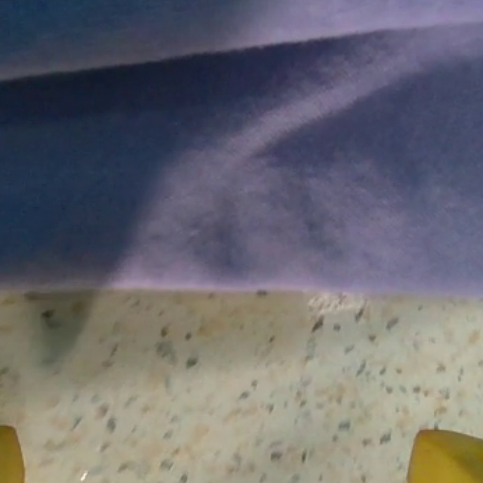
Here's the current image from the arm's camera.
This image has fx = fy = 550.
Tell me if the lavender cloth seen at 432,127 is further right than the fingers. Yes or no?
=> yes
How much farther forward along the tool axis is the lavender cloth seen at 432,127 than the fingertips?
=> 30 mm forward.
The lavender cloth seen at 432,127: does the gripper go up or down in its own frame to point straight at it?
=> Up.
